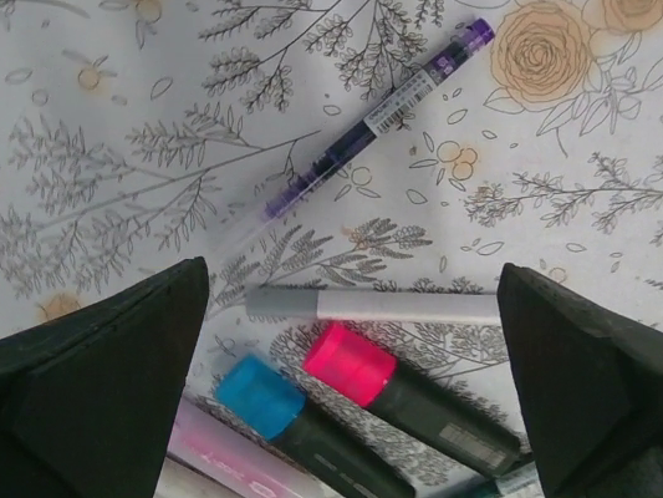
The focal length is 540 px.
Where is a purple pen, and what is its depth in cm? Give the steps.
Position in the image: (378, 122)
Edge pixels: (225, 250), (489, 27)
Apparent span = √((489 − 225)² + (250 − 27)²) = 346 px
Physical span ≈ 13.9 cm
Depth = focal length × physical span ÷ apparent span = 540 × 13.9 ÷ 346 = 21.7 cm
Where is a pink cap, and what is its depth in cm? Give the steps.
Position in the image: (348, 362)
Edge pixels: (316, 342), (384, 386)
Apparent span = √((384 − 316)² + (386 − 342)²) = 81 px
Physical span ≈ 3.4 cm
Depth = focal length × physical span ÷ apparent span = 540 × 3.4 ÷ 81 = 22.7 cm
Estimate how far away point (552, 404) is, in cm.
11.0
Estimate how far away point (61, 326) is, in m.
0.097
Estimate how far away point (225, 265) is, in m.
0.232
